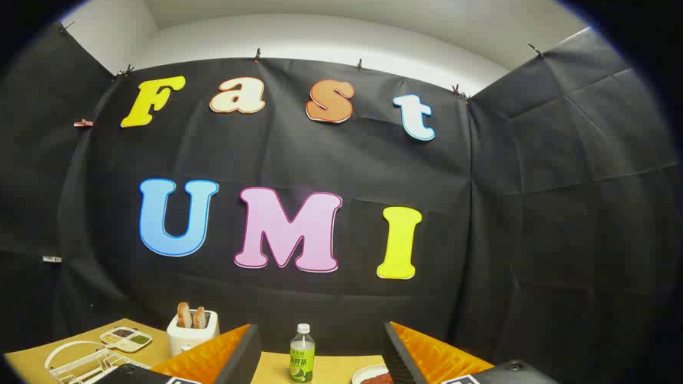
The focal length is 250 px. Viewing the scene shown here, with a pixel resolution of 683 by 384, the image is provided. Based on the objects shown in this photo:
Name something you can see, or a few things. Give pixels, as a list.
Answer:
- white dish rack [82, 367]

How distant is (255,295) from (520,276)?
93.4 centimetres

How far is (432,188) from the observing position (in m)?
0.961

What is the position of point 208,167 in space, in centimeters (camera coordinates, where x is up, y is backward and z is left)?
(11.4, -79.8, 46.4)

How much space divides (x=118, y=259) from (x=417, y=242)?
3.809ft

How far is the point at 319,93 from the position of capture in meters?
0.984

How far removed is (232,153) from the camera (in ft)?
2.722

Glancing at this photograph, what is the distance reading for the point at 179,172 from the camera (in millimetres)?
769

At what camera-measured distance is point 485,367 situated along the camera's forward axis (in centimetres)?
6.4

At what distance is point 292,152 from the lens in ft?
2.876

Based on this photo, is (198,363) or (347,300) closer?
(198,363)

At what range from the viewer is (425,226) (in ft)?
2.987

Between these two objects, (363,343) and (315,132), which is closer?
(363,343)

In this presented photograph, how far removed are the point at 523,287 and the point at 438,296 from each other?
35.2cm

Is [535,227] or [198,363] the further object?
[535,227]

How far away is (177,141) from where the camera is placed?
0.799 m

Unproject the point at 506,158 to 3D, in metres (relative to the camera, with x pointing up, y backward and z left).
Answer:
(0.187, -0.875, -0.684)

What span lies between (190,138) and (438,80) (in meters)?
1.266
